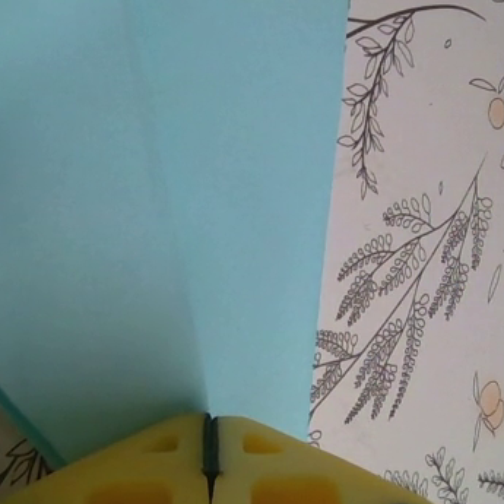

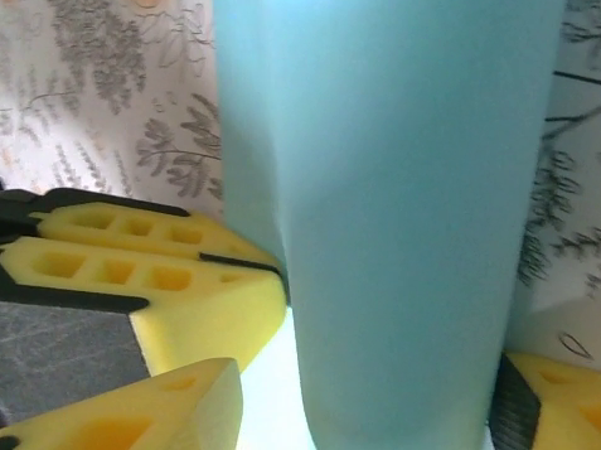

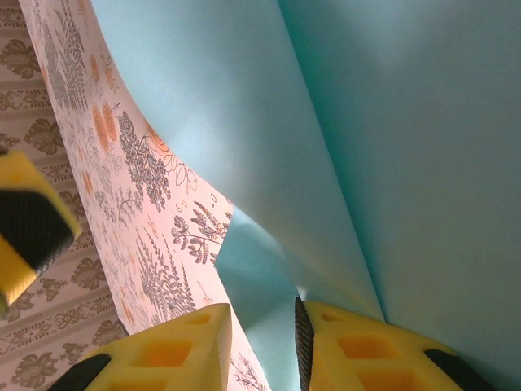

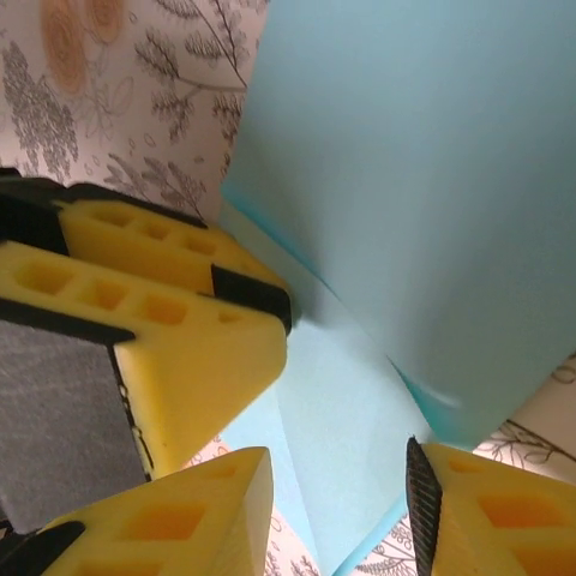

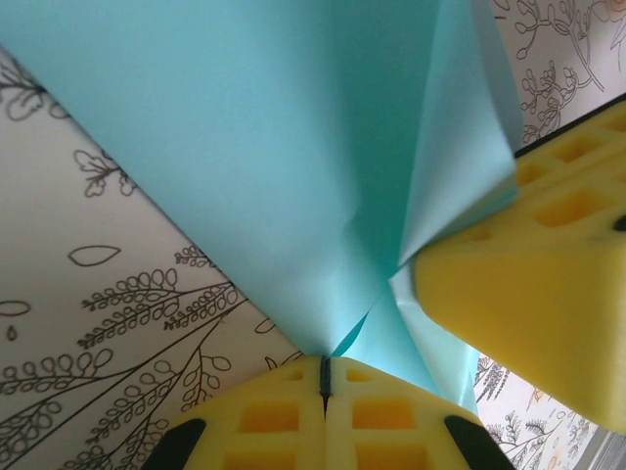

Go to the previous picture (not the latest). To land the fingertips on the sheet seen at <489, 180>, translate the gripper 0.03 m to the right, 0.05 m up and 0.02 m forward.
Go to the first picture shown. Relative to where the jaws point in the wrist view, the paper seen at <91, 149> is 0.05 m up.
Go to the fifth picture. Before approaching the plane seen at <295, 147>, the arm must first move 0.01 m to the left and 0.05 m up.
